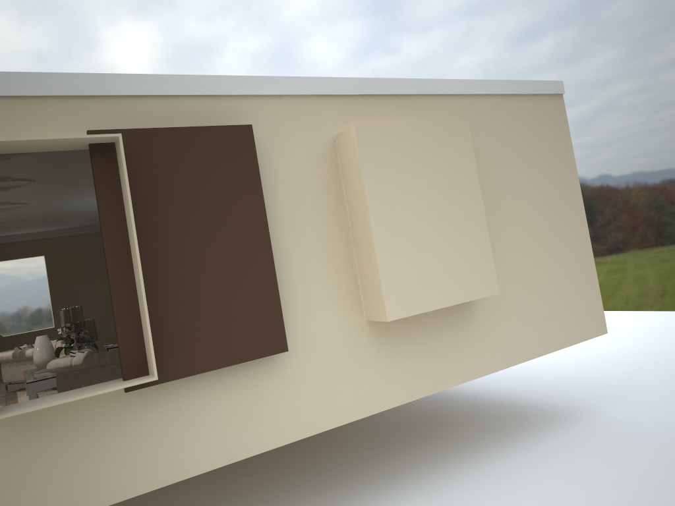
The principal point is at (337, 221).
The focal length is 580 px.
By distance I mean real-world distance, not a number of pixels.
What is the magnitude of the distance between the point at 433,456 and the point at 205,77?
11.9 feet

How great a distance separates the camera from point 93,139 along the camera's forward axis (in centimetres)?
319

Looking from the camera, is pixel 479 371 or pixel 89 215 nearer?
pixel 479 371

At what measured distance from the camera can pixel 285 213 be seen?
3.96m

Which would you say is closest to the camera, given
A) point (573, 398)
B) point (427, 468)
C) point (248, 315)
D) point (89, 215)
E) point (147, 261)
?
point (147, 261)

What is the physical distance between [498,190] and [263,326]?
2445 millimetres

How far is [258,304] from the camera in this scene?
364 cm

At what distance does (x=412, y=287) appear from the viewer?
13.3ft

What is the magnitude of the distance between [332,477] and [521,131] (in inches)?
135

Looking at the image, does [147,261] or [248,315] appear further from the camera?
[248,315]

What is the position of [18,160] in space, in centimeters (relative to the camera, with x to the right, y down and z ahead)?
(-281, -54, 514)

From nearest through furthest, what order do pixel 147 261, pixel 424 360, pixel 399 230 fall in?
pixel 147 261, pixel 399 230, pixel 424 360

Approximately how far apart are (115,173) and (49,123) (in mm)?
461

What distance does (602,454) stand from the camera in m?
4.52

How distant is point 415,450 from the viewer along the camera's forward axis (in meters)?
5.25

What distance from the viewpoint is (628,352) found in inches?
295

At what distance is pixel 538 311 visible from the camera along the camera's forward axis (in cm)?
503

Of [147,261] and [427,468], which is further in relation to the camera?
[427,468]

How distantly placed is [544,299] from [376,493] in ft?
7.05

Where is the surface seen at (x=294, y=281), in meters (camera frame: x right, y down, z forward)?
(-0.29, 0.40, 3.92)

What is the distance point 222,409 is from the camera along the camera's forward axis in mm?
3574

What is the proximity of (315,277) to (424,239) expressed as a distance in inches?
32.5

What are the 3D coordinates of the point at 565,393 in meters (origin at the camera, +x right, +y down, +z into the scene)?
(2.43, 1.83, 6.22)
